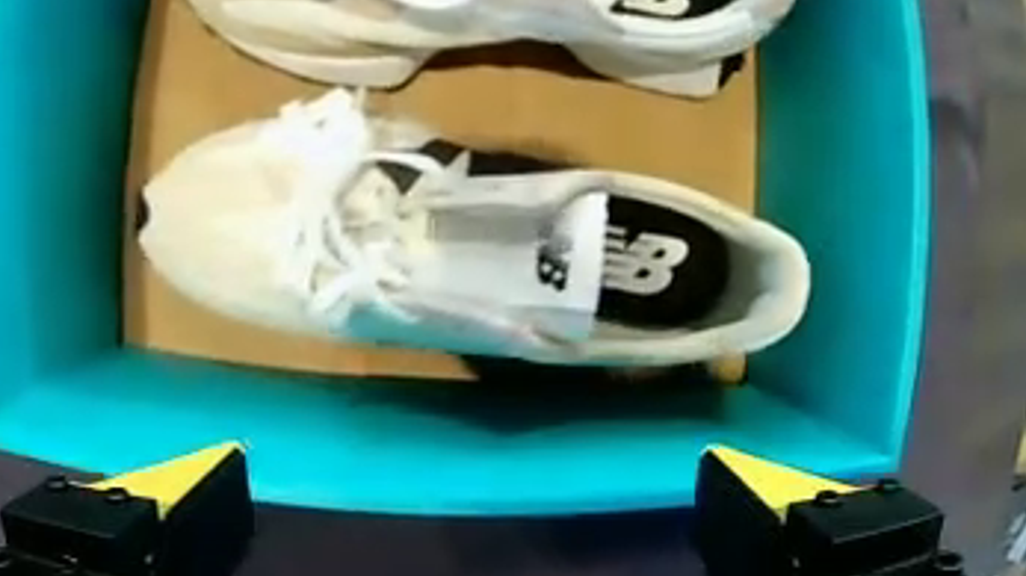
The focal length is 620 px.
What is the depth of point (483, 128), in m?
0.319
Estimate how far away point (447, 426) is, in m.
0.246
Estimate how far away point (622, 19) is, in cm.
23.1
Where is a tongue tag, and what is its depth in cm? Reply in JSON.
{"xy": [530, 264], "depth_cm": 21.3}
